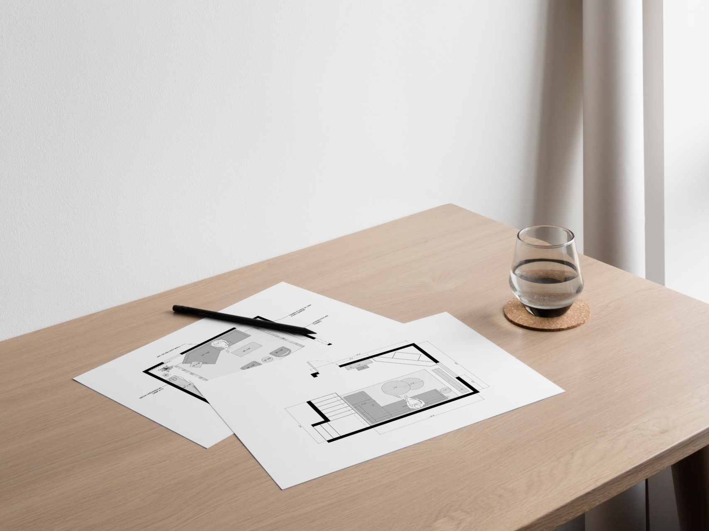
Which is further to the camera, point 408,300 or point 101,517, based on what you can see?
point 408,300

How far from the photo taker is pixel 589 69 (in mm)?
1265

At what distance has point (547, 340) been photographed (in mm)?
818

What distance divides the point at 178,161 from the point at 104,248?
0.17 m

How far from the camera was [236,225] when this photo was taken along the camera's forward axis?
1.07m

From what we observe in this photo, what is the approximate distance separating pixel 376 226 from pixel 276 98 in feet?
1.02

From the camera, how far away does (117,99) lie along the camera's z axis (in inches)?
35.7

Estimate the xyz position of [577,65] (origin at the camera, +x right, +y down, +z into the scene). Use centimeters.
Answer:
(46, -41, 135)

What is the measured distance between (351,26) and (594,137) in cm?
53

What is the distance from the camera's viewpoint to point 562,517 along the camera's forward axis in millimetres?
573

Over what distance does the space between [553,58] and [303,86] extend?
0.56 metres

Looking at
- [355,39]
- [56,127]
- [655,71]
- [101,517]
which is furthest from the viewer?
[655,71]

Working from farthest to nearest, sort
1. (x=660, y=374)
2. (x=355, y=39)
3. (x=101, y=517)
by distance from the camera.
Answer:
(x=355, y=39) > (x=660, y=374) > (x=101, y=517)

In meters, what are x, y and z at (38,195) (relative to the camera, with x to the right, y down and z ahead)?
(-0.43, -0.09, 0.89)

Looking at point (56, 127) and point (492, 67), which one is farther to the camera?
point (492, 67)

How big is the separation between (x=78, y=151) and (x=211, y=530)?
566 millimetres

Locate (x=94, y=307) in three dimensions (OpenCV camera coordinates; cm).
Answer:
(-39, 6, 98)

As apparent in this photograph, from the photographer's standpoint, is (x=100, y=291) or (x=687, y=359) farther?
(x=100, y=291)

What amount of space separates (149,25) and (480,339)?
0.61 meters

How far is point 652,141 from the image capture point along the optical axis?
4.51 ft

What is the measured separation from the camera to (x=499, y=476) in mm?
604

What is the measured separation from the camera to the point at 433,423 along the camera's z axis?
68 centimetres

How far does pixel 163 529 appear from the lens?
1.89ft
